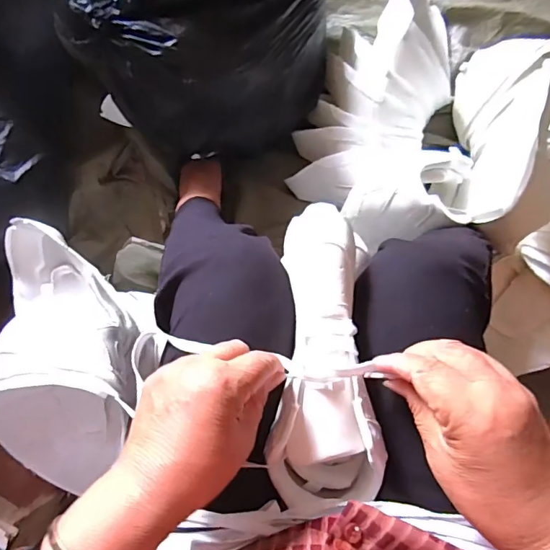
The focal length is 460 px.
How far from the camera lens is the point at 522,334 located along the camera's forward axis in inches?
29.07

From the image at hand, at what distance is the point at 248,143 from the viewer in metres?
0.77

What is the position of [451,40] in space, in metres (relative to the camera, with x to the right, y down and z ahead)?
(0.302, -0.398, 0.856)

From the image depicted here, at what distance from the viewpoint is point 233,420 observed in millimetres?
279

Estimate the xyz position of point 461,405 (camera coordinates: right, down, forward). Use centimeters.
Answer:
(10.5, 7.6, 25.8)

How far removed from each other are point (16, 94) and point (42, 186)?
134 millimetres

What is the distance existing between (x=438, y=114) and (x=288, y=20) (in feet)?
0.99

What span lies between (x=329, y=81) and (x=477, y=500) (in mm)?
704

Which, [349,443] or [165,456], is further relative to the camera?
[349,443]

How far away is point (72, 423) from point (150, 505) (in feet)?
1.07

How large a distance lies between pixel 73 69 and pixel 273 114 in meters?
0.33

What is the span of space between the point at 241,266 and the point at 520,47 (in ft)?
2.07

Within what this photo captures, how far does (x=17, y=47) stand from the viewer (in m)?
0.68

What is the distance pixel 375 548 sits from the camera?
0.982ft

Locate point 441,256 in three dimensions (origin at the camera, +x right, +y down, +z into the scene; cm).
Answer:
(13.5, -1.1, 38.6)

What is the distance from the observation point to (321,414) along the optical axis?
0.33 metres

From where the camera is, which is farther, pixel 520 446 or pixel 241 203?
pixel 241 203

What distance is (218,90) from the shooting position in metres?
0.69

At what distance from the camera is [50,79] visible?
2.350 ft

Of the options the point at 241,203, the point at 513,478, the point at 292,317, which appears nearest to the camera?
the point at 513,478

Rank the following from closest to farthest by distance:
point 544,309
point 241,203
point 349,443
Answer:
point 349,443 → point 544,309 → point 241,203

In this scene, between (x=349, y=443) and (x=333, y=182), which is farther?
(x=333, y=182)

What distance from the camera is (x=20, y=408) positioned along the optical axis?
500mm
